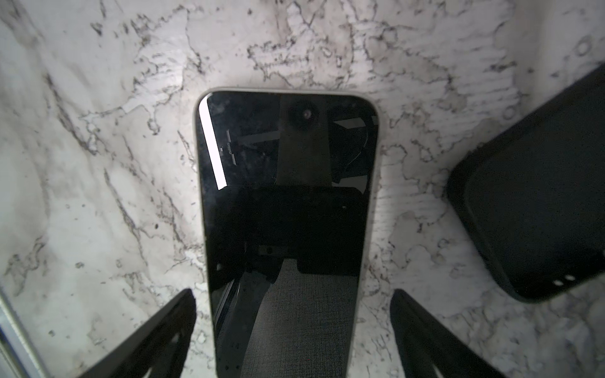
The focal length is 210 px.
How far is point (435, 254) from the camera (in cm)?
10.2
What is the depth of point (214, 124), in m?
0.089
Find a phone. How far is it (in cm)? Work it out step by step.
Pixel: (286, 147)
Edge pixels: (204, 233), (368, 231)
Apparent span = sqrt((368 - 204)^2 + (233 - 231)^2) = 164 px
Actual span ≈ 7.8 cm
Distance from the camera = focal length * actual span / apparent span = 210 * 7.8 / 164 = 10.0 cm
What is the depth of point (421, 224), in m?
0.098
